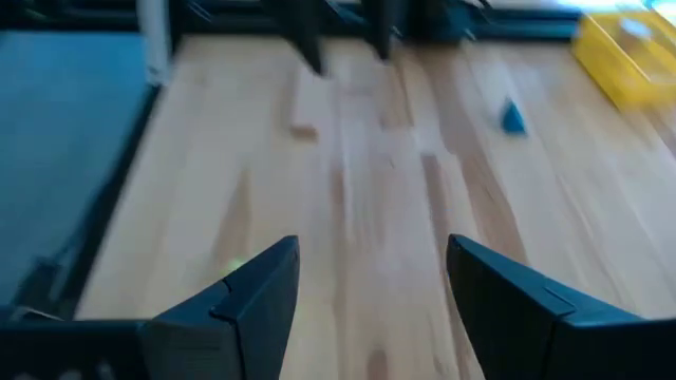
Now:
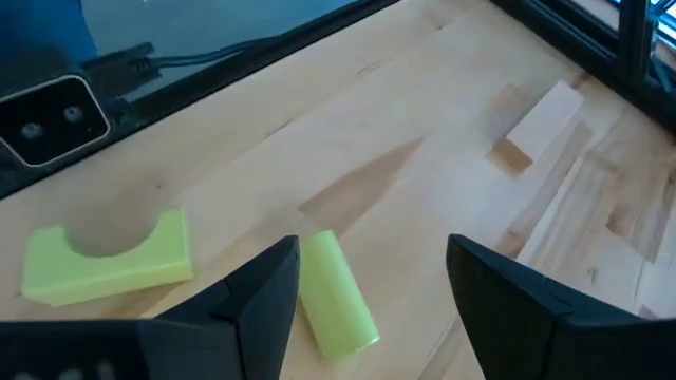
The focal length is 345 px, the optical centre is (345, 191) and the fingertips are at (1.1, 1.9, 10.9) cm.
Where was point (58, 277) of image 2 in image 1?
out of view
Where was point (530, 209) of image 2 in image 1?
[335, 152]
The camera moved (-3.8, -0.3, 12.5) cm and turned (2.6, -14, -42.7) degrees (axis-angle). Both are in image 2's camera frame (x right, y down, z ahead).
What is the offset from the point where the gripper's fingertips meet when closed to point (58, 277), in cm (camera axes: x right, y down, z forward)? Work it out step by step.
Match in image 1: out of view, so can't triangulate
Depth ≈ 14.0 cm
Right of the camera ≈ -11.8 cm
Down from the camera ≈ 3.6 cm
From the fingertips = (right, down, depth) - fingertips = (-11.8, 3.6, 14.0) - (1.1, 1.9, 10.9) = (-12.9, 1.7, 3.1) cm
Is that point where the fingertips would close? no
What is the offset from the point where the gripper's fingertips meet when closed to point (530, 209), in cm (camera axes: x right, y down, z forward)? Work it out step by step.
Match in image 1: (335, 152)
Lens distortion: small
With the camera's turn undone = (335, 152) rotated by (-2.6, 14, 42.7) degrees = (437, 200)
Shift in x = 437 - 530 = -93 px
Pixels from centre = 437 - 345 = 92 px
Depth = (focal length * move right - pixels from centre * move ahead) / shift = (345 * (-3.8) - 92 * 12.5) / (-93) = (-1311 - 1150) / (-93) = -2461 / (-93) = 26.5 cm
Right of the camera ≈ 14.4 cm
Down from the camera ≈ 1.4 cm
From the fingertips = (right, down, depth) - fingertips = (14.4, 1.4, 26.5) - (1.1, 1.9, 10.9) = (13.3, -0.5, 15.6) cm
Is that point where the fingertips would close? no
